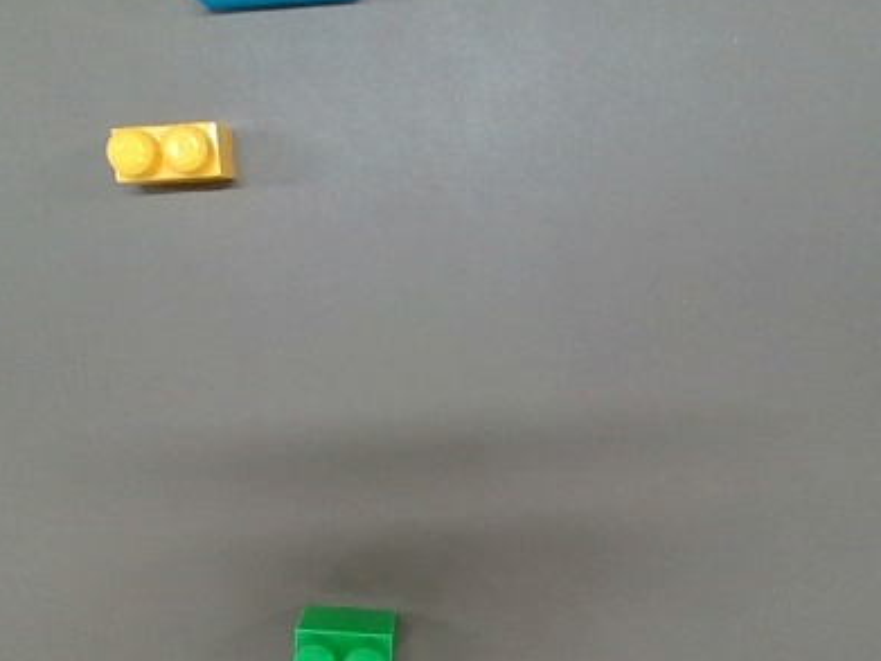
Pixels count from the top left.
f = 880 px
Does the yellow block measure less than 2 cm from side to side? Answer yes or no. no
Roughly how long would you say the yellow block is? 7.1 cm
The green brick at column 334, row 641 is how far from the yellow block at column 154, row 152? 31.7 cm
From where this photo was taken, how far away is the green brick? 55.4 cm
